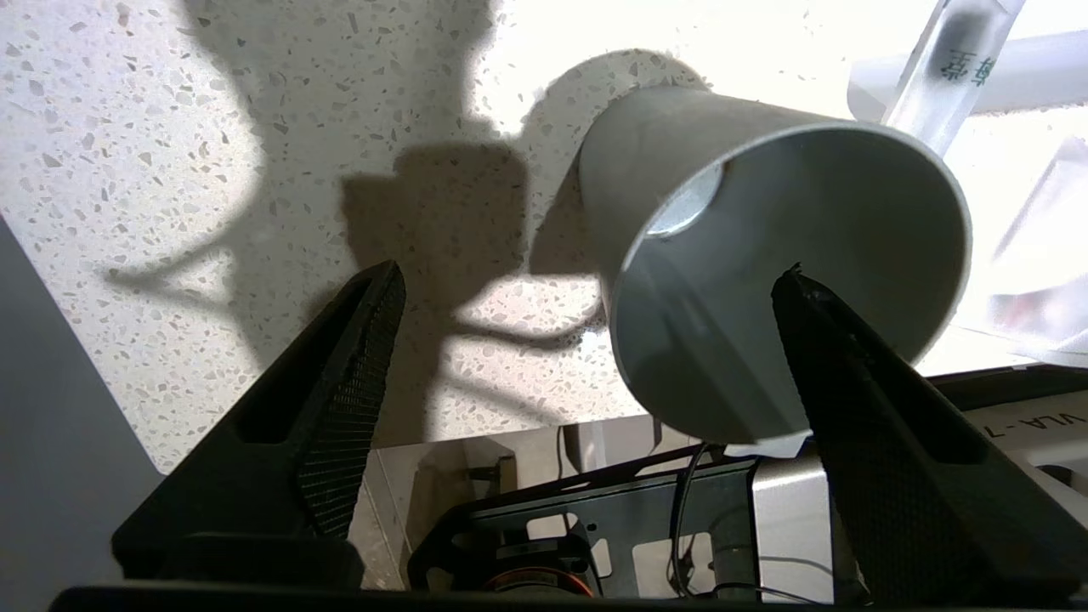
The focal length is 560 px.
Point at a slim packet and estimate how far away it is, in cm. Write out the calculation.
Pixel: (956, 65)
Edge pixels: (915, 46), (985, 80)
Size in pixels = √((985 - 915)² + (80 - 46)²) = 78 px
Real size ≈ 2.6 cm
Distance = focal length · real size / size in pixels = 560 · 2.6 / 78 = 18.7 cm
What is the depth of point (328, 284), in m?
0.226
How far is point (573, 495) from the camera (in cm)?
36.1
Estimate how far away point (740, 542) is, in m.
0.379
